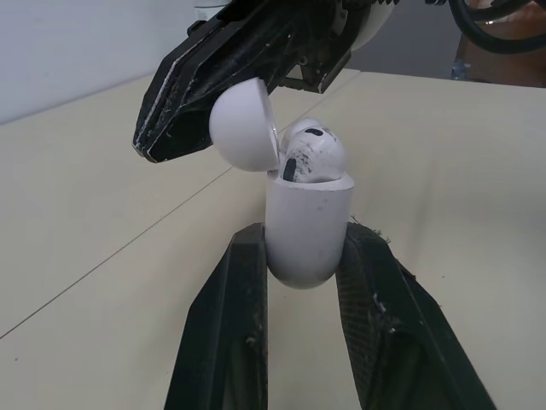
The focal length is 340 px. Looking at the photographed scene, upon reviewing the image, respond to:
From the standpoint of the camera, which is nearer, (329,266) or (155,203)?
(329,266)

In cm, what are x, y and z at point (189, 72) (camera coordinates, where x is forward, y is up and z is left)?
(8.4, 3.4, 2.1)

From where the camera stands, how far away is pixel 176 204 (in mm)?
306

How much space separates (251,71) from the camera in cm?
9.0

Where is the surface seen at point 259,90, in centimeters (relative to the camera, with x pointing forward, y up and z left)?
(7.4, 2.5, 0.3)

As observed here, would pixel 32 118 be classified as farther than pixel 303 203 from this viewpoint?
Yes

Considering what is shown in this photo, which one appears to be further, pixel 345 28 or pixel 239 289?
pixel 345 28

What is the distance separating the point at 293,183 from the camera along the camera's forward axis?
75 millimetres

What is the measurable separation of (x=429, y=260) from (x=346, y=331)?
185 mm

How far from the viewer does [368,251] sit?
0.072 metres

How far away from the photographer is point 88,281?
23.5cm

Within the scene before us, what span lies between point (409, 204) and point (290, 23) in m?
0.229

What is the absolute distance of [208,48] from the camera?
0.287 feet

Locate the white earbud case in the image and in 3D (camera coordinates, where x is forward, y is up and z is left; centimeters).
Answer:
(306, 231), at (7.6, -0.6, -0.7)

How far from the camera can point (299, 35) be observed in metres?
0.104

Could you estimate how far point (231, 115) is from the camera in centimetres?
7.2

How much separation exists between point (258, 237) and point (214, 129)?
27mm

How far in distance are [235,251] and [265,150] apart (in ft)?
0.076
